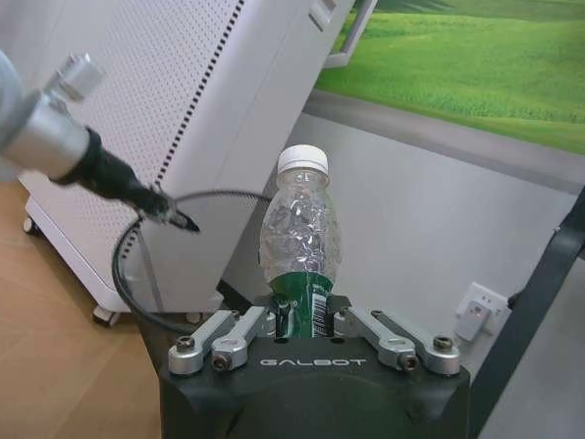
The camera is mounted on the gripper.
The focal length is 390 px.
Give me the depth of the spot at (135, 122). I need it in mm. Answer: 836mm.
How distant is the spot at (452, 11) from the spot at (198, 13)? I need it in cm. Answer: 69.3cm.
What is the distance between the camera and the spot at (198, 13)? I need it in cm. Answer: 79.3cm.
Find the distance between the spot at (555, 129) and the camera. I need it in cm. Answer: 84.7cm.
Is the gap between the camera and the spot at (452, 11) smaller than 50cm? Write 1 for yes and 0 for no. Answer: 0
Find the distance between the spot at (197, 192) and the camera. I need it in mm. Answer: 808mm.
